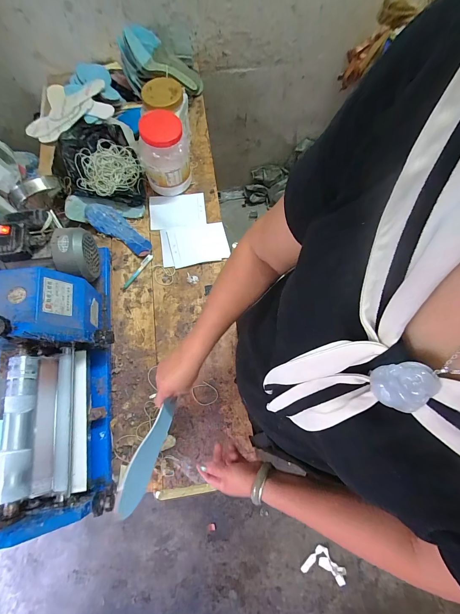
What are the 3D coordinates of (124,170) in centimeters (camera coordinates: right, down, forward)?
(-34.3, -42.8, 86.9)

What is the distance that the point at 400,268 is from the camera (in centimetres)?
17.9

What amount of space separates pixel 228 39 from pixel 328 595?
2259 mm

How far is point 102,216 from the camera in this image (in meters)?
0.822

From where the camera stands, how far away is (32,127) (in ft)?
3.092

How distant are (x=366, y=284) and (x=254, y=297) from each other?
0.849ft

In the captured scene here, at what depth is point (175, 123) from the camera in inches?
30.54

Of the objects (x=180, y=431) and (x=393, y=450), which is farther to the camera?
(x=180, y=431)

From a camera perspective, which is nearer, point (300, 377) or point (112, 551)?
point (300, 377)

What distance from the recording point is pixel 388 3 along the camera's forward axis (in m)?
0.903

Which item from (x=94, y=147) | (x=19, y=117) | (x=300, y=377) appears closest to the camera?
(x=300, y=377)

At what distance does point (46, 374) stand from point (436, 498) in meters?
0.645

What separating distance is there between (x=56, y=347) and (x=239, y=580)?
4.116ft

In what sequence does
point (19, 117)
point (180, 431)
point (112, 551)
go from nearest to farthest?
point (180, 431)
point (112, 551)
point (19, 117)

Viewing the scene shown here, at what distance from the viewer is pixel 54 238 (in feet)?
2.006

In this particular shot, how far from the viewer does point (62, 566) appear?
3.328 ft

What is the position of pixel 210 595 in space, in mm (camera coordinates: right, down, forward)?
(-85, 1236, 1020)

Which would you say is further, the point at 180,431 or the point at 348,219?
the point at 180,431

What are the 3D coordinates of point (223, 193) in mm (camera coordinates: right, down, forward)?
(-55, -694, 1725)

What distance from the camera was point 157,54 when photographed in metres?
0.959

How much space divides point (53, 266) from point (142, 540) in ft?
3.993

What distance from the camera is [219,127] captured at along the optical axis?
1.324 meters

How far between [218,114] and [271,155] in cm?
44.6
